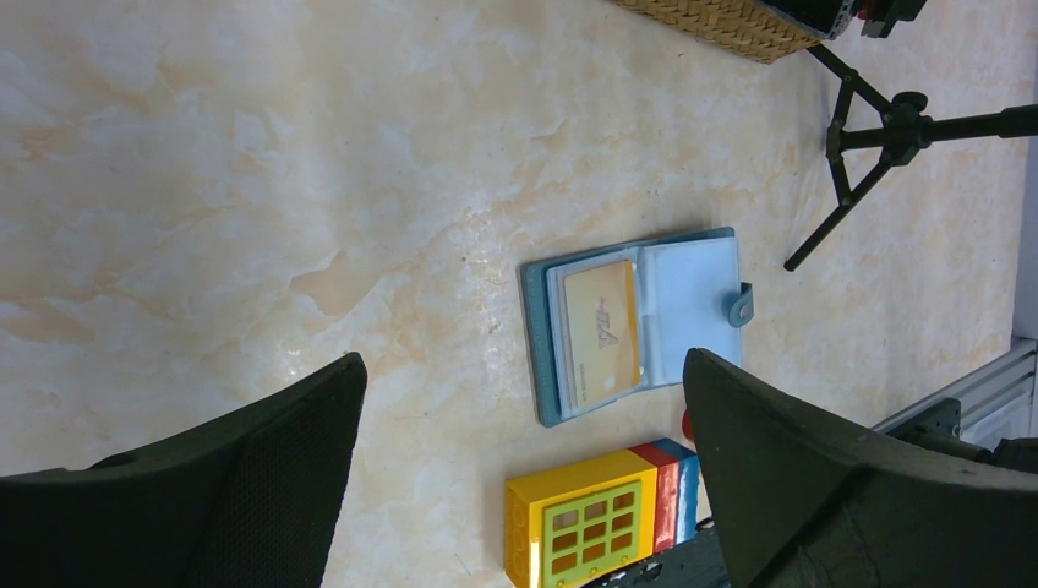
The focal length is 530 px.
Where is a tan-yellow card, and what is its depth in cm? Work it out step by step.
Pixel: (600, 288)
Endpoints: (597, 267), (610, 398)
Size in the image = √((610 - 597)² + (398 - 267)²) = 132 px
Physical size ≈ 8.6 cm
Depth = focal length · physical size / size in the image = 530 · 8.6 / 132 = 34.5 cm
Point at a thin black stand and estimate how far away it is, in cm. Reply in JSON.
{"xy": [910, 131], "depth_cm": 36.7}
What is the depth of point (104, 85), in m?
0.210
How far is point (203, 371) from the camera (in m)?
0.241
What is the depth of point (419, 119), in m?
0.272
